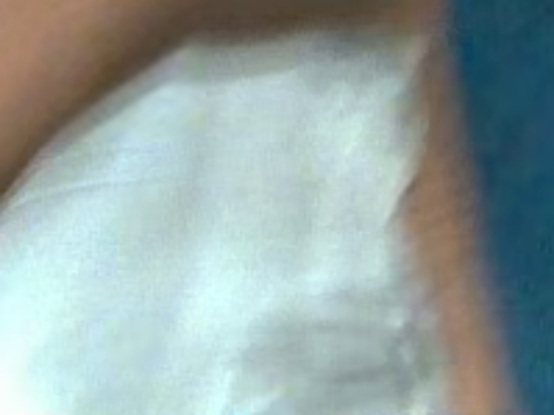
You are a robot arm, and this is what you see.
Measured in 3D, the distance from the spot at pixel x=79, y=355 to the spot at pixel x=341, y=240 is eighty-two millimetres.
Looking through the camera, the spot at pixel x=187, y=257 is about two hundred fifty-one millimetres away.
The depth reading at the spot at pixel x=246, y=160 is two hundred forty-eight millimetres.
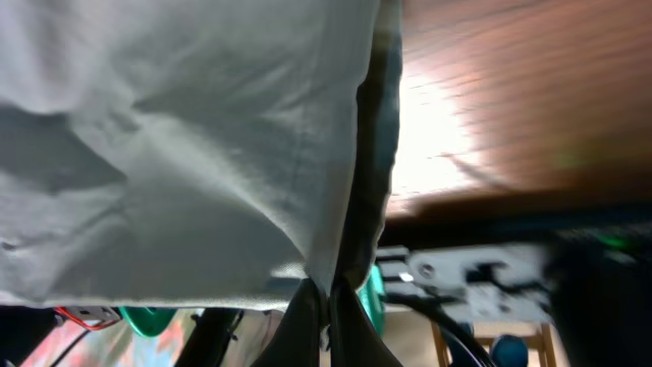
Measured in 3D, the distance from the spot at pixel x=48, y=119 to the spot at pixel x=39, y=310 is two hundred fifty millimetres.
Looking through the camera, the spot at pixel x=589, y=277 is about one hundred fifty-five millimetres away.
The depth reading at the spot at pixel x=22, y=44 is one hundred eighty-eight millimetres.
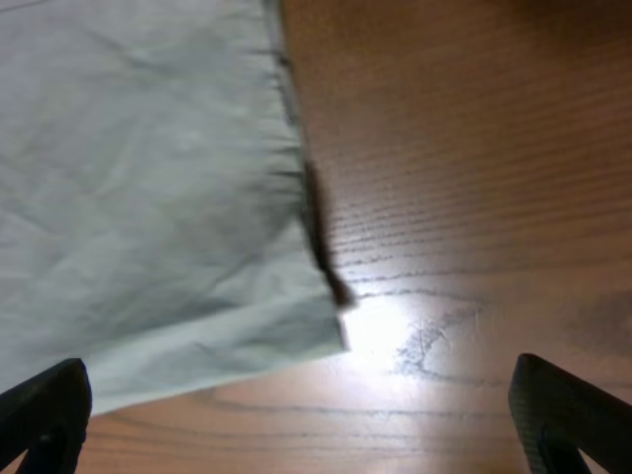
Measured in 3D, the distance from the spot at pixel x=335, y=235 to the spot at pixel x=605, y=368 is one hundred fifty-three millimetres.
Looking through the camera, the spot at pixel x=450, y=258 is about two hundred twenty millimetres away.
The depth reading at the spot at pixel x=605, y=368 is two hundred twenty-three millimetres.
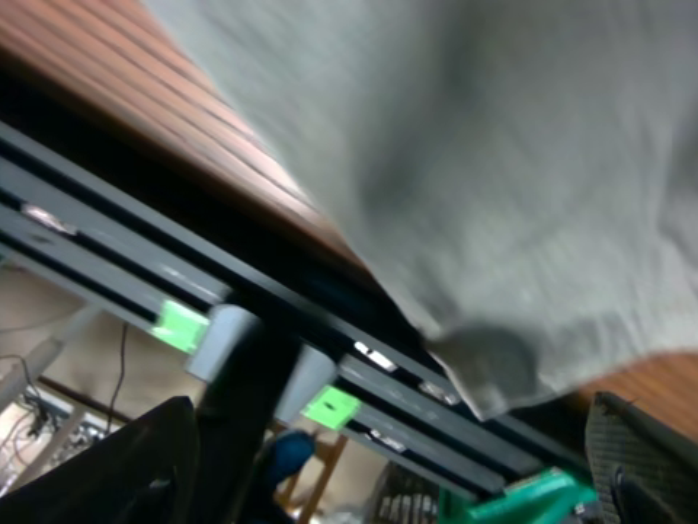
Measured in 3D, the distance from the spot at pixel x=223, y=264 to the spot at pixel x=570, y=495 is one hundred forty-nine millimetres.
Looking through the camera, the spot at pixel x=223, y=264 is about one hundred forty-eight millimetres away.
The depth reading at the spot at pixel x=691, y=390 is one hundred fifty-six millimetres.
